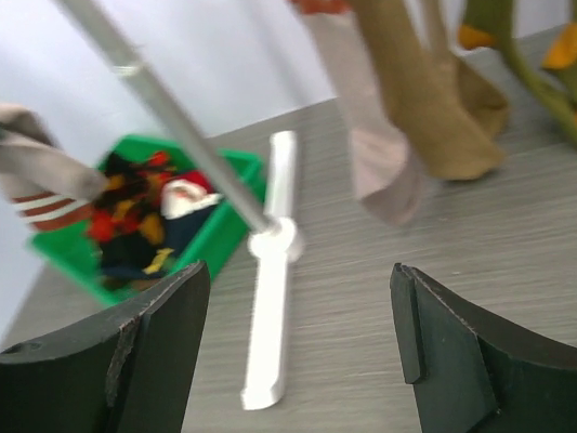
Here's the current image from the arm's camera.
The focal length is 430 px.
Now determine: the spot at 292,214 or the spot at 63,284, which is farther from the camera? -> the spot at 63,284
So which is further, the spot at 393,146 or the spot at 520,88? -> the spot at 520,88
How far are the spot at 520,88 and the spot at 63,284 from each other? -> 27.8 inches
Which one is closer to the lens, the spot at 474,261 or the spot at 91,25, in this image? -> the spot at 91,25
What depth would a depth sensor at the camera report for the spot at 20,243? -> 31.1 inches
